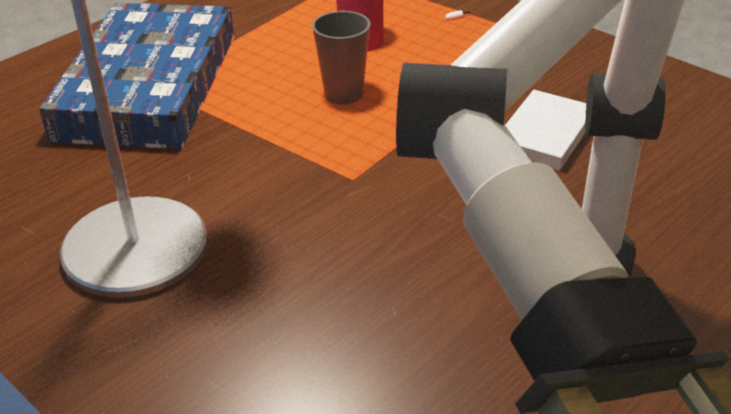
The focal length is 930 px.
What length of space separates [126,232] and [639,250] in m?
0.537

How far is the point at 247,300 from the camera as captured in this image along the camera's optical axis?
0.926m

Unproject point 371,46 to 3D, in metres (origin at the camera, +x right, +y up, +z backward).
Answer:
(0.008, 0.226, -1.307)

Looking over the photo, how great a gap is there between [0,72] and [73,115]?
0.241 metres

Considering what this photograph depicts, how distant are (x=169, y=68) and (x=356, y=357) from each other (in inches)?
20.24

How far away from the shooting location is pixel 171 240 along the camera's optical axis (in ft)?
3.211

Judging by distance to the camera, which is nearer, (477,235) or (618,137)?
(477,235)

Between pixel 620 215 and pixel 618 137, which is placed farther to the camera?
pixel 620 215

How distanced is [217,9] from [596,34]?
1.788 ft

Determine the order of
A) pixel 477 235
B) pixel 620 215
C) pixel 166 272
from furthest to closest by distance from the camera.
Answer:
1. pixel 166 272
2. pixel 620 215
3. pixel 477 235

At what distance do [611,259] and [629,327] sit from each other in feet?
0.134

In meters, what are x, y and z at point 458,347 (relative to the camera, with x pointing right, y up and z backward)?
(0.087, -0.132, -0.871)

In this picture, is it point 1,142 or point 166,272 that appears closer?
point 166,272

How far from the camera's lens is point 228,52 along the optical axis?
1318mm

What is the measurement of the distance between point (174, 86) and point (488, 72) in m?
0.695

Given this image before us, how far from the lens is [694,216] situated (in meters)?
1.015

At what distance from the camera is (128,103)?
1.125 m

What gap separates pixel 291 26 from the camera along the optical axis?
1375mm

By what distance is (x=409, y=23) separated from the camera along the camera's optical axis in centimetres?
137.4

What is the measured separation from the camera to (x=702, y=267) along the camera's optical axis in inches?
37.40

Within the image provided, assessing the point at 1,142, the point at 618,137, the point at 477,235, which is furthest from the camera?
the point at 1,142

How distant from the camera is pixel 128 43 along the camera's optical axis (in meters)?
1.242

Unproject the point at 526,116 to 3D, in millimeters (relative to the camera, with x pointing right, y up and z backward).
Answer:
(197, 112, -1139)
